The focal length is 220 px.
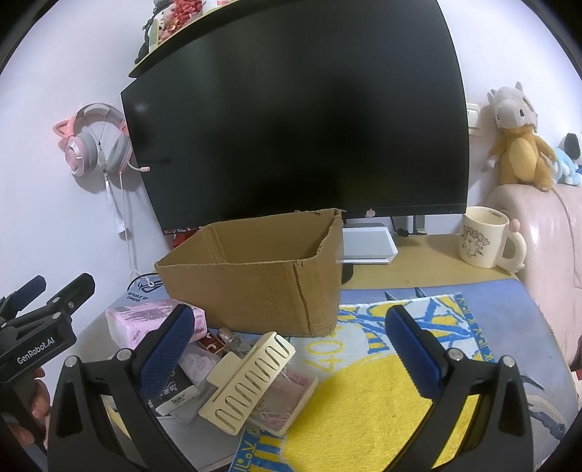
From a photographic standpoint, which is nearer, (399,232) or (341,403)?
(341,403)

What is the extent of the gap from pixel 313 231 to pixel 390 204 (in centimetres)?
12.7

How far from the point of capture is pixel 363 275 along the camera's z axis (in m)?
0.351

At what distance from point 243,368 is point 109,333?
1.077 feet

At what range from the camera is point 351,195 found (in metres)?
0.324

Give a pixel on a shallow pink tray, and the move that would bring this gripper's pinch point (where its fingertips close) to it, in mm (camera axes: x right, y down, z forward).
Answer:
(291,403), offset (0, 101, 26)

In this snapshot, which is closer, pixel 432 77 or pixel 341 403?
pixel 341 403

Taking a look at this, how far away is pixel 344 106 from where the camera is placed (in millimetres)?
259

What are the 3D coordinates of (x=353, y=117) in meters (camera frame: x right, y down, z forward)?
(0.086, -0.169, 0.265)

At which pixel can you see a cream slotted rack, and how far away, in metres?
(247,385), 0.156 metres

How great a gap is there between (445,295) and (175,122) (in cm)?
51.5

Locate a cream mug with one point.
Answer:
(484, 241)

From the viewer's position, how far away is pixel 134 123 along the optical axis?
33.6 centimetres

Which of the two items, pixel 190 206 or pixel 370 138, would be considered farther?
pixel 190 206

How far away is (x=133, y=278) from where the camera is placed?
480 mm

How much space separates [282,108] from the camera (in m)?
0.280

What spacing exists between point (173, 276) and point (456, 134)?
1.423ft

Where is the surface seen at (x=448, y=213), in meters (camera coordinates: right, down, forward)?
(0.253, -0.046, 0.292)

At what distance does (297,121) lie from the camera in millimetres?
286

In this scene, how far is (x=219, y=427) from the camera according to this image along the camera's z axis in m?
0.121
